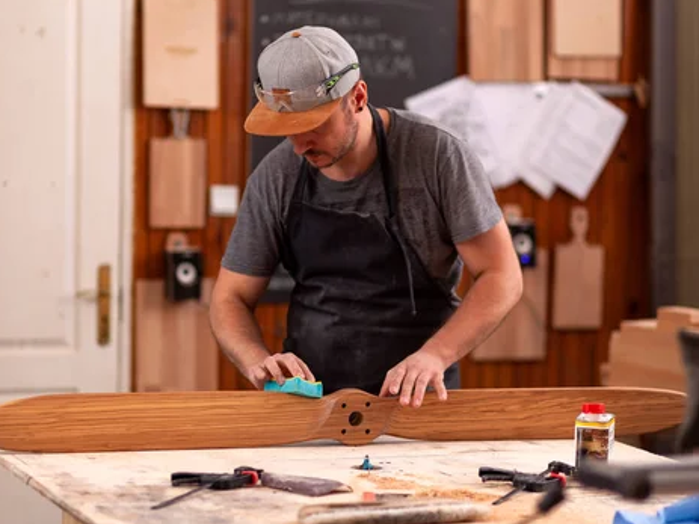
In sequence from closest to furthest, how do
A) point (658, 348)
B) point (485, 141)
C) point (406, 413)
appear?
point (406, 413), point (658, 348), point (485, 141)

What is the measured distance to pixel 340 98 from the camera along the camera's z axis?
9.51 feet

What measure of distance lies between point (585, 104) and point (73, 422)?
2863mm

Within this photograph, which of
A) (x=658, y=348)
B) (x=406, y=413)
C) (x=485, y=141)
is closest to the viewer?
(x=406, y=413)

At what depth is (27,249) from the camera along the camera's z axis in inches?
171

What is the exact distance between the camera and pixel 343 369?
3.20 meters

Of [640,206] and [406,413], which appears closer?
[406,413]

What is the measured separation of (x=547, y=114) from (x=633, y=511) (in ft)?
9.42

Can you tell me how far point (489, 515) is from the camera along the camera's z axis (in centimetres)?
203

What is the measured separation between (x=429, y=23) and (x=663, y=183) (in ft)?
3.49

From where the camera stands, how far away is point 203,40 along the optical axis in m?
4.40

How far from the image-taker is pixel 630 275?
500 cm

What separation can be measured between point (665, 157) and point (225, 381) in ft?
5.97

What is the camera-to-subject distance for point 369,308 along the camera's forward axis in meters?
3.18

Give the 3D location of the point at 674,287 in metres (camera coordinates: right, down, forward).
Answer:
(1.20, 0.10, 4.90)

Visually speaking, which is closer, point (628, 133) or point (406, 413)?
point (406, 413)

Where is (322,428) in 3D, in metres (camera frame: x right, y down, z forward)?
(-0.06, 0.34, 2.70)

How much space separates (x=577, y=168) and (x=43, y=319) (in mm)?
2004

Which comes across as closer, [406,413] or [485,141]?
[406,413]

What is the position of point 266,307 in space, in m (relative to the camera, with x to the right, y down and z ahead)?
(-0.29, 0.16, 4.55)

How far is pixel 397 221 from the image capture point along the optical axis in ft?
10.2

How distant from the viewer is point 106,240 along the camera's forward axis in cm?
441

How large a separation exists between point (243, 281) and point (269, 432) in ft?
2.11
